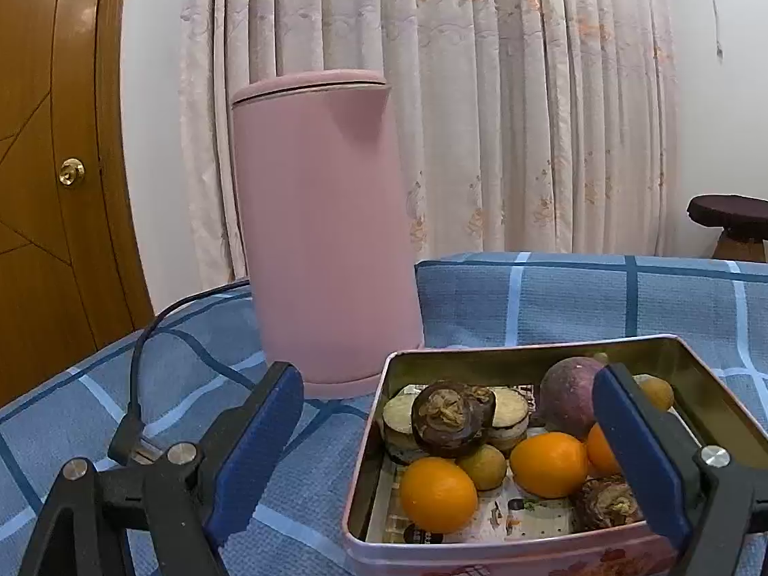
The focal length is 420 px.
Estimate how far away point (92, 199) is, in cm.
66.0
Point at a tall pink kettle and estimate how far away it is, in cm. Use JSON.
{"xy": [329, 259], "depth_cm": 26.8}
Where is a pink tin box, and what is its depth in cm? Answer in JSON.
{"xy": [537, 560], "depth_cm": 12.1}
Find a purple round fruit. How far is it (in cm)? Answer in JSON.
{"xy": [564, 401], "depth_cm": 21.8}
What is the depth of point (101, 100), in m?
0.624
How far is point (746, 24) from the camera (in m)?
1.689
